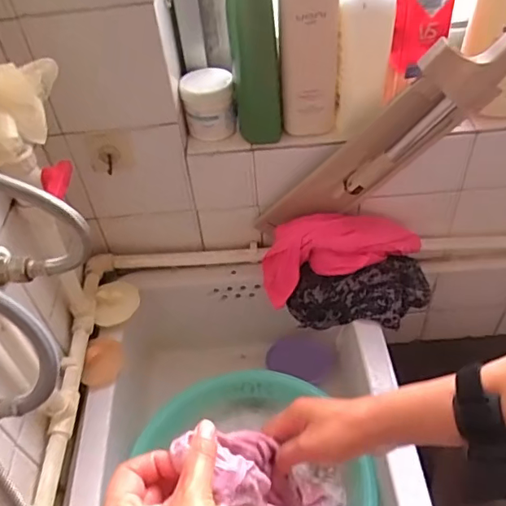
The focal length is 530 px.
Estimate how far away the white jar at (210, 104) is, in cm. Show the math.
Edge pixels: (207, 67), (207, 141)
Physical size: about 10.1 cm
Size in pixels = 141 - 67 = 74 px
Distance from the camera = focal length * physical size / size in pixels = 530 * 10.1 / 74 = 72.3 cm
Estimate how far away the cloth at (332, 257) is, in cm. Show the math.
Edge pixels: (266, 293), (414, 232)
Physical size: about 24.0 cm
Size in pixels = sqrt((414 - 266)^2 + (293 - 232)^2) = 160 px
Distance from the camera = focal length * physical size / size in pixels = 530 * 24.0 / 160 = 79.5 cm
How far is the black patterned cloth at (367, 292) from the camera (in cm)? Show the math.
Edge pixels: (289, 298), (430, 298)
Physical size: about 21.0 cm
Size in pixels = 430 - 289 = 141 px
Distance from the camera = focal length * physical size / size in pixels = 530 * 21.0 / 141 = 78.9 cm
